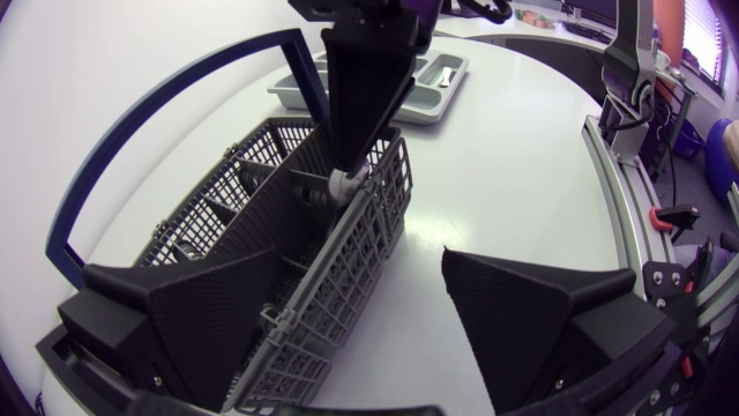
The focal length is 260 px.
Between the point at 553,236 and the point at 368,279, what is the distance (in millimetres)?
207

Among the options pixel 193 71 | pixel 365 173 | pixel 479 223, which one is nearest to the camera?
pixel 193 71

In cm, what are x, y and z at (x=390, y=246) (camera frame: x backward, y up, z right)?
(-24.1, -5.5, 3.0)

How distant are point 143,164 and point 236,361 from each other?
0.669 meters

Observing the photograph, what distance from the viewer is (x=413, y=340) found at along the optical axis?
7.55 inches

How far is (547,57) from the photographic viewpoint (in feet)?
5.015

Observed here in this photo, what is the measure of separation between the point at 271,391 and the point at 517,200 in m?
0.300

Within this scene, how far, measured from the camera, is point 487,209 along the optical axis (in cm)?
26.8

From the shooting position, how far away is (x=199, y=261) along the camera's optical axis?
62 millimetres

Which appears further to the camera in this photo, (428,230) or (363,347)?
(428,230)

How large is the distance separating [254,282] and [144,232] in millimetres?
443

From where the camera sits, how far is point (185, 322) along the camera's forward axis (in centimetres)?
4.5

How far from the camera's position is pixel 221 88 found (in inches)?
26.94

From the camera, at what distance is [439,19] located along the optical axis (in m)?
1.004

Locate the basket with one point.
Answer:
(381,221)

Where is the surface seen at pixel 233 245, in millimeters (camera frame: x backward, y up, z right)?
(-171, -41, -90)

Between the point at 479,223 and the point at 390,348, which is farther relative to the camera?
the point at 479,223

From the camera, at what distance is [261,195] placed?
18.7 cm
